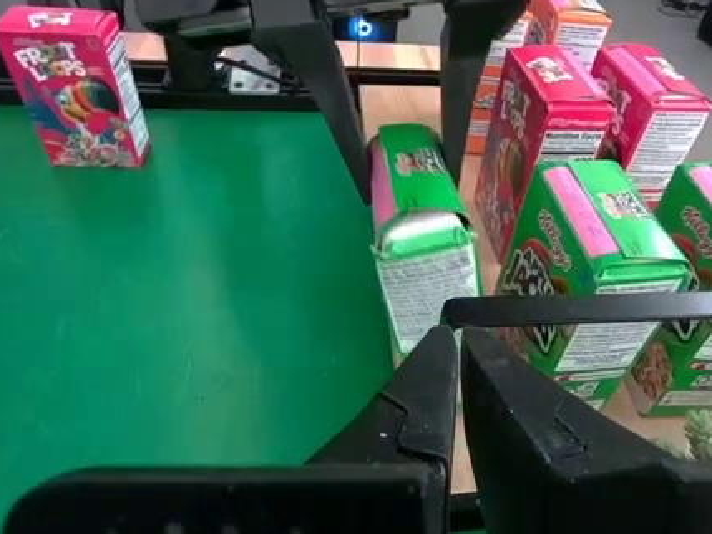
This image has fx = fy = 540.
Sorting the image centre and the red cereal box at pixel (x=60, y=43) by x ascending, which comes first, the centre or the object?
the object
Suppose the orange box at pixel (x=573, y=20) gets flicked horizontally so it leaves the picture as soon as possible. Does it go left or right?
right
